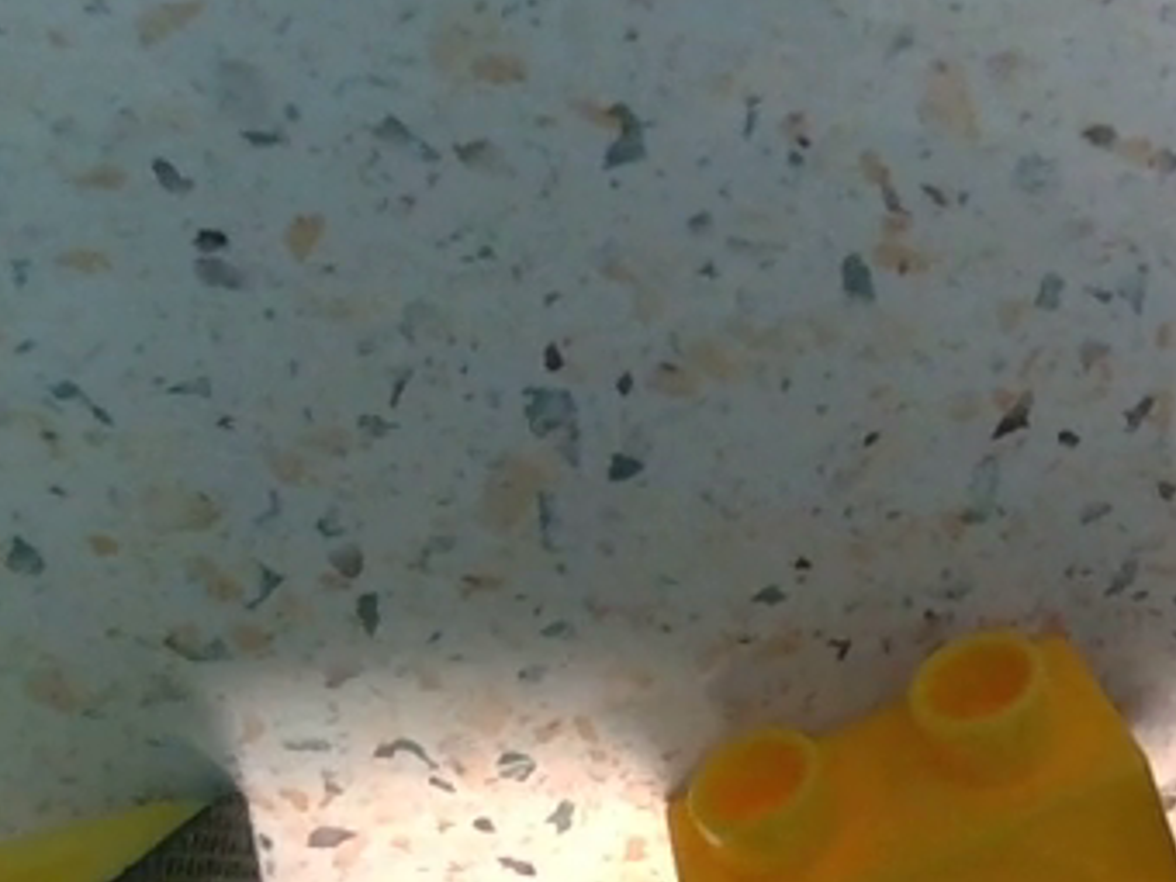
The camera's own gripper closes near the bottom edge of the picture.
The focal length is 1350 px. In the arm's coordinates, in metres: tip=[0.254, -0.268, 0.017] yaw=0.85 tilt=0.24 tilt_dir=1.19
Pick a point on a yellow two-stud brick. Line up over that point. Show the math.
Yellow two-stud brick: pixel (935, 880)
Going straight down, the gripper lands at: (751, 869)
Gap right in the image ≈ 0.010 m
Gap up in the image ≈ 0.004 m
Image right, in the arm's axes = (cos(yaw), sin(yaw)) = (cos(0.85), sin(0.85)) = (0.660, 0.751)
Image up, in the arm's axes = (-sin(yaw), cos(yaw)) = (-0.751, 0.660)
Move = gap right * image right + gap up * image up = 0.010 * (0.660, 0.751) + 0.004 * (-0.751, 0.660) = (0.004, 0.010) m
Goal = tip + move = (0.254, -0.268) + (0.004, 0.010) = (0.258, -0.258) m
Length of the move = sqrt(0.004^2 + 0.010^2) = 0.011 m
Lined up before moving (within 0.02 m)? 0.011 < 0.02, so yes
